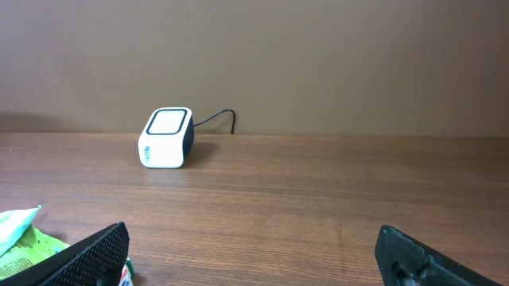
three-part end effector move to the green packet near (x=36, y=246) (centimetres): left 26, down 17 and forward 15
